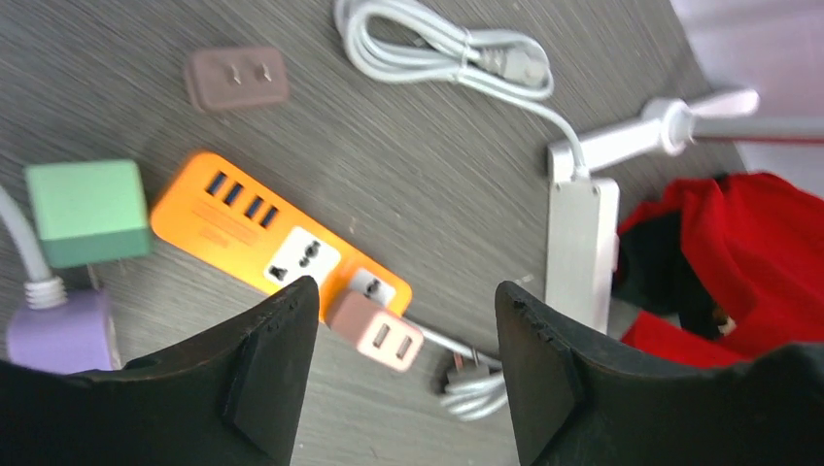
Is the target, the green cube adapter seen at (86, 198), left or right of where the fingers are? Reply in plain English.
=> Confirmed: left.
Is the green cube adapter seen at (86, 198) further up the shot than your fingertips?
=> Yes.
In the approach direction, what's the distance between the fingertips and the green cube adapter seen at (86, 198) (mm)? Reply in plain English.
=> I'd say 48mm.
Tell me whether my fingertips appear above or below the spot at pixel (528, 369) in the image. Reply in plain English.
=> In the image, the fingertips are above the spot at pixel (528, 369).
